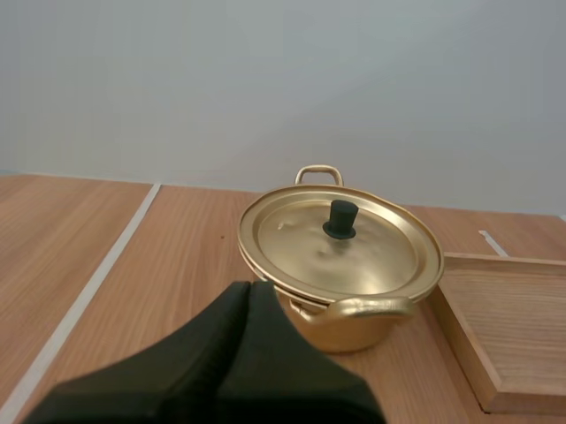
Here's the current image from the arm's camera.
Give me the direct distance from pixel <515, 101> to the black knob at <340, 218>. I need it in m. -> I get 0.329 m.
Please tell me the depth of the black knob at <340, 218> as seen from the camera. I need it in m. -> It's about 0.273 m away.
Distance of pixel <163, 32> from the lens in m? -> 0.384 m.
